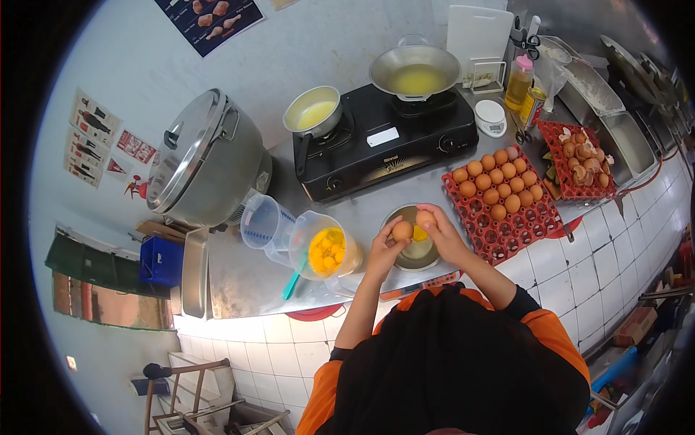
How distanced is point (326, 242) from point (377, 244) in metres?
0.164

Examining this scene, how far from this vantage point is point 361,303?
0.427m

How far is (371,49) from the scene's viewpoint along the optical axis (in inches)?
29.32

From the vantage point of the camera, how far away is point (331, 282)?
0.466 metres

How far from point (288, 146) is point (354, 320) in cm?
72.0

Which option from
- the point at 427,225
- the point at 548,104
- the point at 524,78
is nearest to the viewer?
the point at 427,225

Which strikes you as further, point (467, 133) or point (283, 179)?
point (283, 179)

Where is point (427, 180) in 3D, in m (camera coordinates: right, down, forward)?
(0.233, -0.143, 0.865)

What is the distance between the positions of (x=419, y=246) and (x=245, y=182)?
605mm

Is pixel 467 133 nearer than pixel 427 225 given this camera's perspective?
No

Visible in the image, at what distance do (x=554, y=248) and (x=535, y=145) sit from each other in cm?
98.8

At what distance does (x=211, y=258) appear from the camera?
0.830m

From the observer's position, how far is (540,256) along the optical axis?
1156mm

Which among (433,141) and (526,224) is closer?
(526,224)

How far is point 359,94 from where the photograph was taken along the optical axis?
0.702 metres

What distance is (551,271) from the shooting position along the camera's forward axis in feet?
3.569

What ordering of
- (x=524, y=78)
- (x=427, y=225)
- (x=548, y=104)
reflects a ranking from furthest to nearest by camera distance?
(x=548, y=104) > (x=524, y=78) > (x=427, y=225)

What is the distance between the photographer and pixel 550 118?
592 mm

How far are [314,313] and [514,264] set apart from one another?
1.217 meters

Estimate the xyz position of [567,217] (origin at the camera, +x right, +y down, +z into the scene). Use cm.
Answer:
(60.3, 0.6, 47.6)

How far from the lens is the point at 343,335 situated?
419 mm

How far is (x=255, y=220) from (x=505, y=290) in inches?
28.40

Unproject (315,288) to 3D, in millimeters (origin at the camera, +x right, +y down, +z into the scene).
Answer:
(-163, 220, 641)
